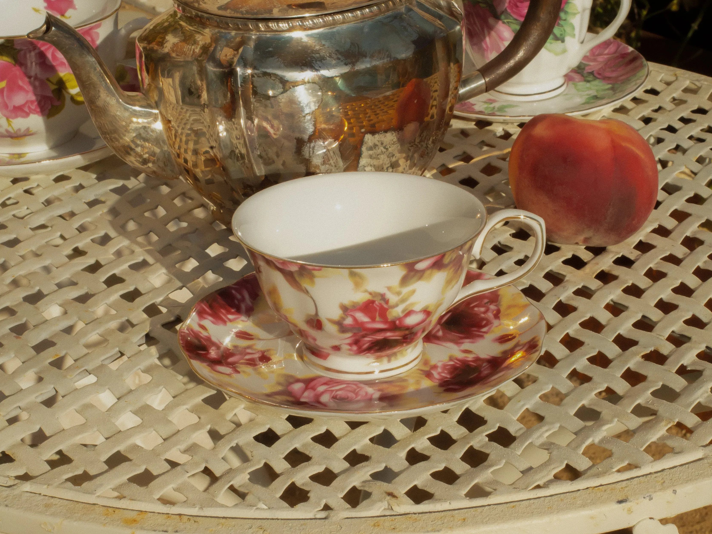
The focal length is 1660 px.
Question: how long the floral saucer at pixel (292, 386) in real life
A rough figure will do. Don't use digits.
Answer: fifteen centimetres

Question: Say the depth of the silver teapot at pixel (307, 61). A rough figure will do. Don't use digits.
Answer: seventy-two centimetres

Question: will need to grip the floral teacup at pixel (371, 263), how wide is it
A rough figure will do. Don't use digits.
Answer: eleven centimetres

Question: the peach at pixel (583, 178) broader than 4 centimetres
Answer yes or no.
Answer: yes

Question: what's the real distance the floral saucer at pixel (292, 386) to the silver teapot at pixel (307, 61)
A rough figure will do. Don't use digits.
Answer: fifteen centimetres

